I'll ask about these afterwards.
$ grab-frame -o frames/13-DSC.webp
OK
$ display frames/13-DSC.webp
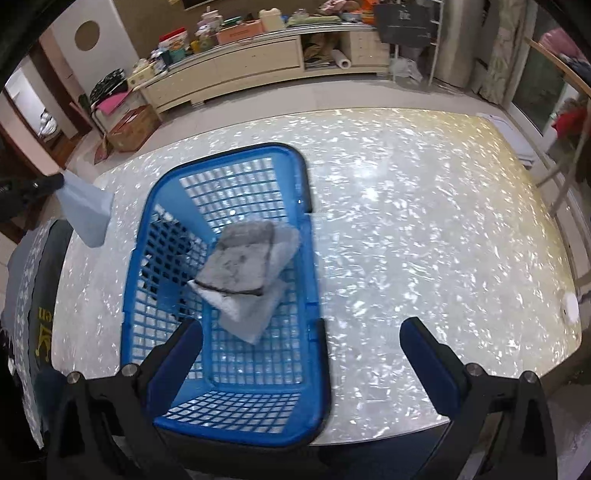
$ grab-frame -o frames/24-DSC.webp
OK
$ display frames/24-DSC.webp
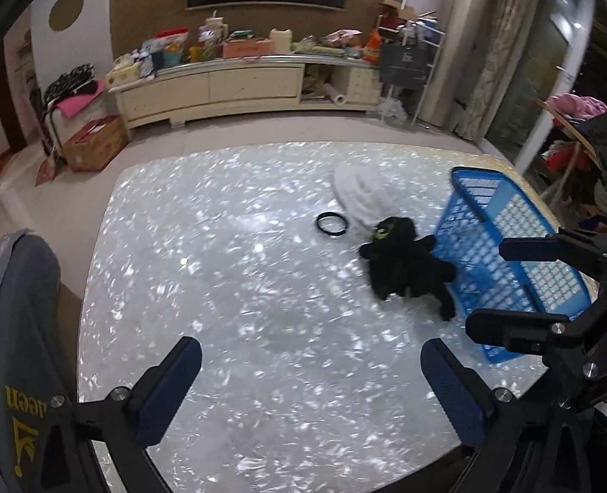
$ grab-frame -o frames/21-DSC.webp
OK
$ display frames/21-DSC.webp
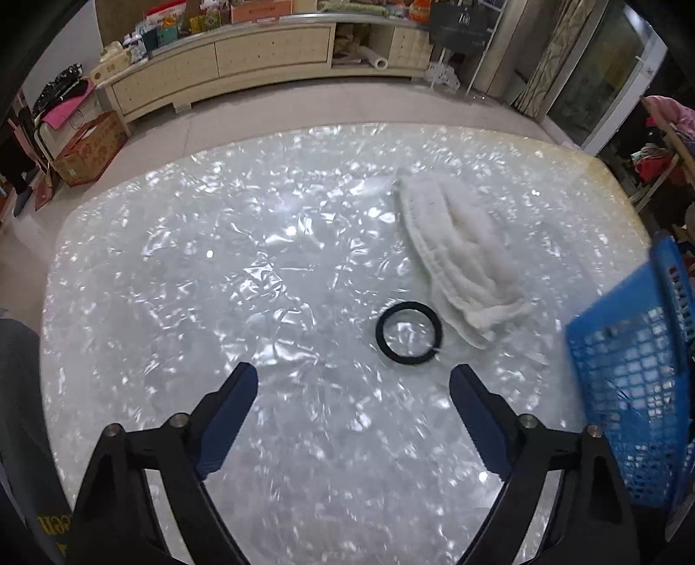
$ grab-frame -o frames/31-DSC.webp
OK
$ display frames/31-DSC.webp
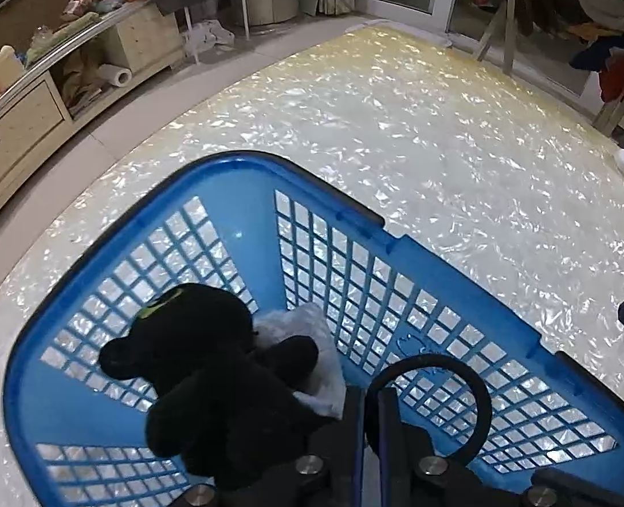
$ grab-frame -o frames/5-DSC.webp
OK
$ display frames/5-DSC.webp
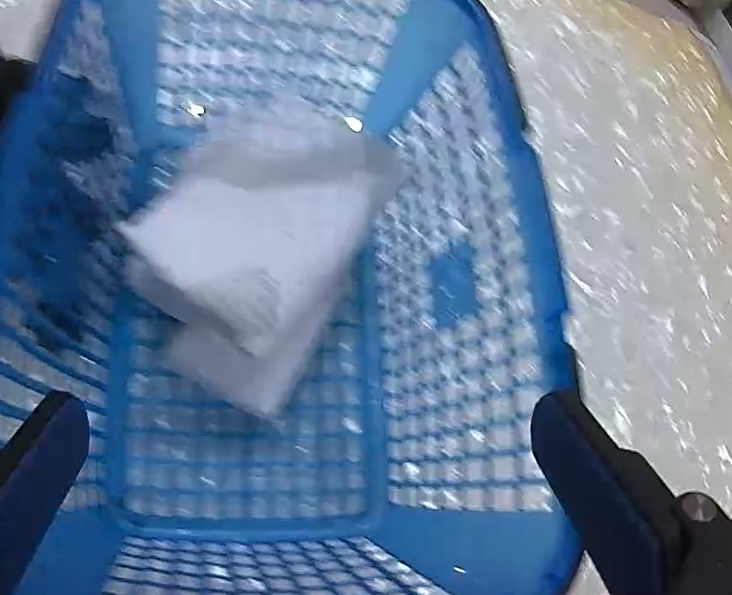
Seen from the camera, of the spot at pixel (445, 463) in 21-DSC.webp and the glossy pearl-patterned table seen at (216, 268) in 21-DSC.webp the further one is the glossy pearl-patterned table seen at (216, 268) in 21-DSC.webp.
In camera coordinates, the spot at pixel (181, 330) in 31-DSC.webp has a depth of 15cm.
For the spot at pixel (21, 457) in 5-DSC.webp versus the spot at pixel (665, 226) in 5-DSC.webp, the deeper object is the spot at pixel (665, 226) in 5-DSC.webp.
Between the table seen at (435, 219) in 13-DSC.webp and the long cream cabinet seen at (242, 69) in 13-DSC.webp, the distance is 156cm.
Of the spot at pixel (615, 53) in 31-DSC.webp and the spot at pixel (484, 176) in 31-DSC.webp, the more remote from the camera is the spot at pixel (615, 53) in 31-DSC.webp.
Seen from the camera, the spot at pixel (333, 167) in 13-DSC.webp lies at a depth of 39cm.
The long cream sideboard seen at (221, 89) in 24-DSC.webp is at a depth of 130cm.
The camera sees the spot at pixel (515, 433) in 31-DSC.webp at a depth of 14cm.
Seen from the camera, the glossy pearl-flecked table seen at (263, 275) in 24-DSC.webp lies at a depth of 32cm.
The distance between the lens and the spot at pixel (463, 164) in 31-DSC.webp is 34cm.
